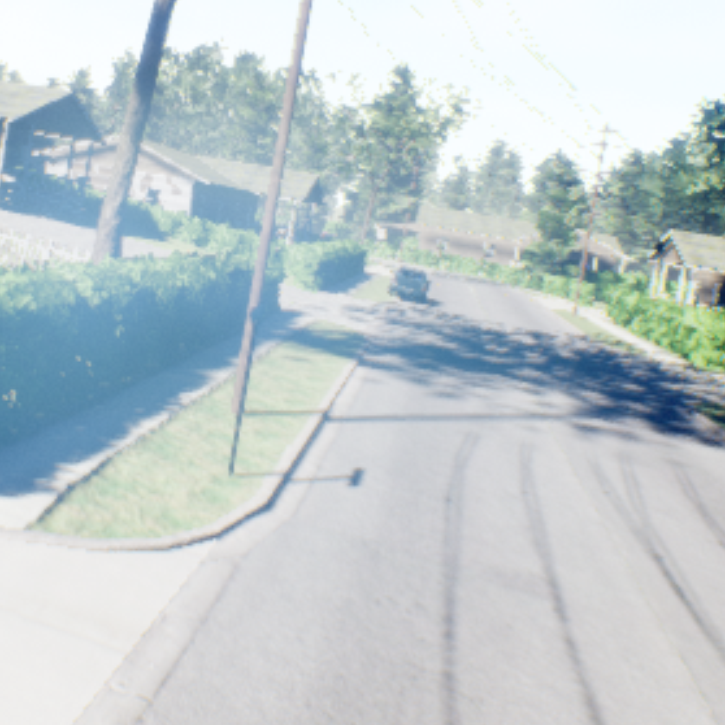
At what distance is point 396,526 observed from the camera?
1148 centimetres

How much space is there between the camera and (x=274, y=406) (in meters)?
15.7

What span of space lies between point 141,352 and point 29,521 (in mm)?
7852

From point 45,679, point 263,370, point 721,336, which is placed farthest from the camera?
point 721,336

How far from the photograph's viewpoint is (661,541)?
44.4 feet

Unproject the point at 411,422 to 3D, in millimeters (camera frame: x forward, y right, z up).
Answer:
(17454, 798, -1032)

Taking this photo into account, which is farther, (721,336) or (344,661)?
(721,336)

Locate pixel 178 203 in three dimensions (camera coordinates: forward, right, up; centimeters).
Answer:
(5152, -1184, 1010)

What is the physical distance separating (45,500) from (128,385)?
5.69 metres

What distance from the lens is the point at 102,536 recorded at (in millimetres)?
8644

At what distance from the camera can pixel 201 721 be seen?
6.43 m

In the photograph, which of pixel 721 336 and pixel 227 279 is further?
pixel 721 336

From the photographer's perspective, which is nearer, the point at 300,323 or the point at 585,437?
the point at 585,437

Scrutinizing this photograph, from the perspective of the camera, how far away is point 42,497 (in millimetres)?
9172

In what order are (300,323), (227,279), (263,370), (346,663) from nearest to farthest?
(346,663) → (263,370) → (227,279) → (300,323)

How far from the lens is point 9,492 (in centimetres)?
908

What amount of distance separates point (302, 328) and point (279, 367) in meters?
7.06

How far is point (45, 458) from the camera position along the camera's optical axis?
1032 cm

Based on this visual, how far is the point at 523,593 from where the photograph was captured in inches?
409

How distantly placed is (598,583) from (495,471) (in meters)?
4.03

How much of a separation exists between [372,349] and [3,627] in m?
19.6

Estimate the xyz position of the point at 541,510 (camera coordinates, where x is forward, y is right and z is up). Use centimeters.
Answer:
(1363, 241, -199)

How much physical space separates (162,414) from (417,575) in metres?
5.27
